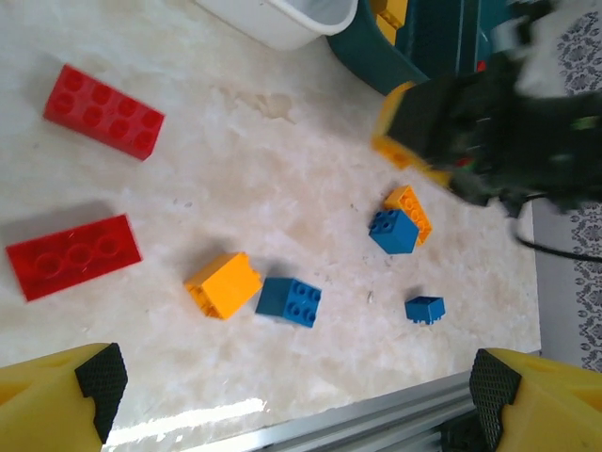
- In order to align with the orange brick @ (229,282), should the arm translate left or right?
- left
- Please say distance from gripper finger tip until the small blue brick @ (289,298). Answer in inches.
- 7.4 inches
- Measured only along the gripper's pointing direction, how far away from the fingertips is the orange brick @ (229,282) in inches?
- 5.7 inches
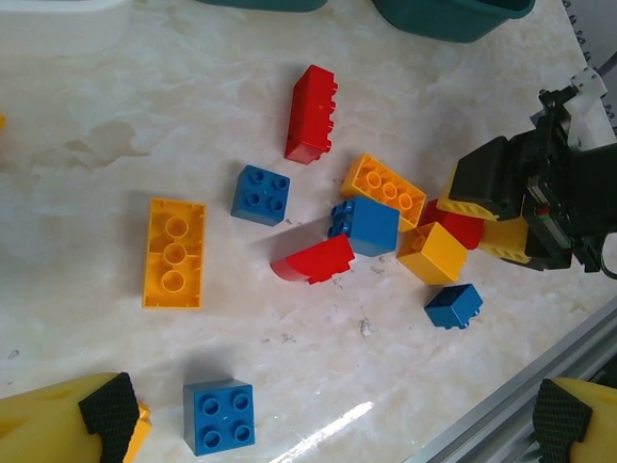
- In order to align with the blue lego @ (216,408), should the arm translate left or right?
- left
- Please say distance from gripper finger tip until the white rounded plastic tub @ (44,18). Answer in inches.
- 8.9 inches
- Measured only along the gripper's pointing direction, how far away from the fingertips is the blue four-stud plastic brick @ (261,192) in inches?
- 7.7 inches
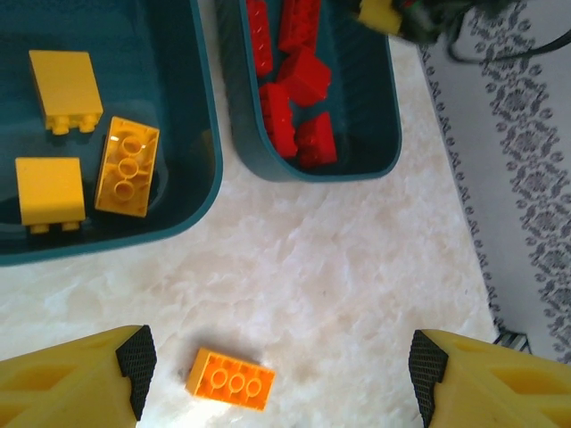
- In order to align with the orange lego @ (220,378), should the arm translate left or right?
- left
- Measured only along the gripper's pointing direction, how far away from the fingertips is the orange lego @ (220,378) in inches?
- 4.5 inches
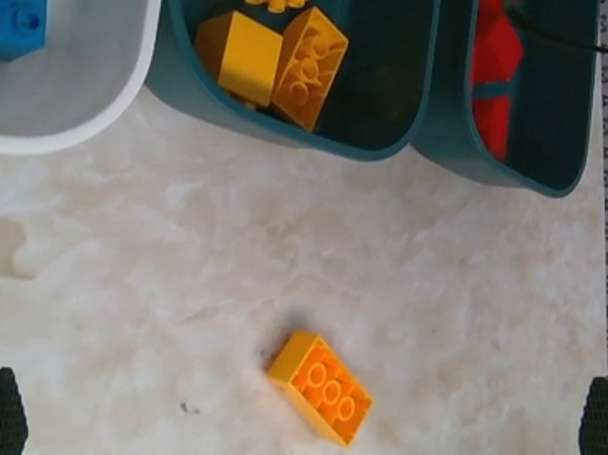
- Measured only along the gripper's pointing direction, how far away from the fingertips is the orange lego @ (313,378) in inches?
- 7.9 inches
